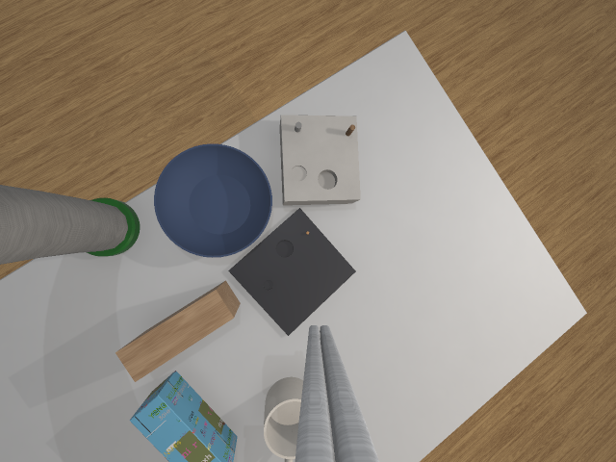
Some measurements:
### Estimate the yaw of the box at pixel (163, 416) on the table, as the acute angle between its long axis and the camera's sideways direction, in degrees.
49 deg

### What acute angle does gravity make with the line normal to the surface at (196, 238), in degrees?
45 deg

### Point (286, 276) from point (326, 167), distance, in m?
0.190 m

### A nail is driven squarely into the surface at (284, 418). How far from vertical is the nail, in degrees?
0 deg

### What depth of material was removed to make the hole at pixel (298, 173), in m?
0.004 m

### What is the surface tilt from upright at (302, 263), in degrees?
90 deg

